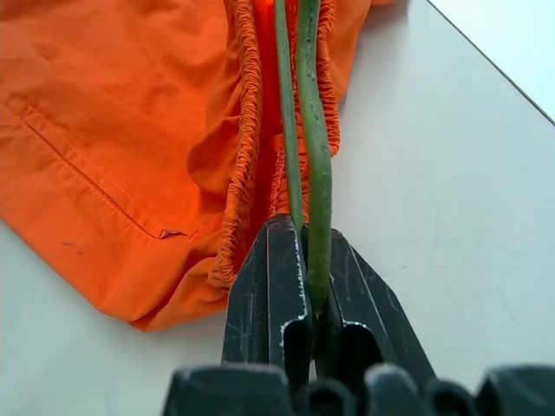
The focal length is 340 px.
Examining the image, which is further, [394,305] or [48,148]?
[48,148]

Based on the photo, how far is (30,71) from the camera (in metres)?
0.205

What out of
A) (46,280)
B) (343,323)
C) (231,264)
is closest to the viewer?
(343,323)

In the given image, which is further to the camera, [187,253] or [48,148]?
[48,148]

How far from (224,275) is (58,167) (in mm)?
135

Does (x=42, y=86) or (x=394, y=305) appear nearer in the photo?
(x=394, y=305)

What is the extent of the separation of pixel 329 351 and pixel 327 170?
33 mm

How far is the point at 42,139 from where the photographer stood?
0.610 ft

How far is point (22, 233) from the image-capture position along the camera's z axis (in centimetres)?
16.3

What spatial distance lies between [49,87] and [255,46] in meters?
0.155

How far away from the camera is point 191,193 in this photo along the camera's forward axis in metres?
0.179

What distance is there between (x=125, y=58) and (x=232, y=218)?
179 mm

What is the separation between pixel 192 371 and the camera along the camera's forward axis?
48 millimetres

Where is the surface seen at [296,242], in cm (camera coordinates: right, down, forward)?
(0.5, 0.7, 7.3)

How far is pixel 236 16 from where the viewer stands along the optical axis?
114 millimetres

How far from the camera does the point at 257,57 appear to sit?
0.357ft

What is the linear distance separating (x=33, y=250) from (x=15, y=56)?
0.132m

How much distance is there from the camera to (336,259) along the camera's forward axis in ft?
0.228

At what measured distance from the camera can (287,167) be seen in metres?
0.091

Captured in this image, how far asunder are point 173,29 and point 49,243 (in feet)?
0.527

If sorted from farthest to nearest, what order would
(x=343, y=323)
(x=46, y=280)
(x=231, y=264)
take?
(x=46, y=280) > (x=231, y=264) > (x=343, y=323)

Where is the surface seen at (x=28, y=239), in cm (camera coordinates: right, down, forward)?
(-11.7, 1.5, 16.2)

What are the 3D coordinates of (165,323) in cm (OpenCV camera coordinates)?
(-4.0, 4.3, 12.6)
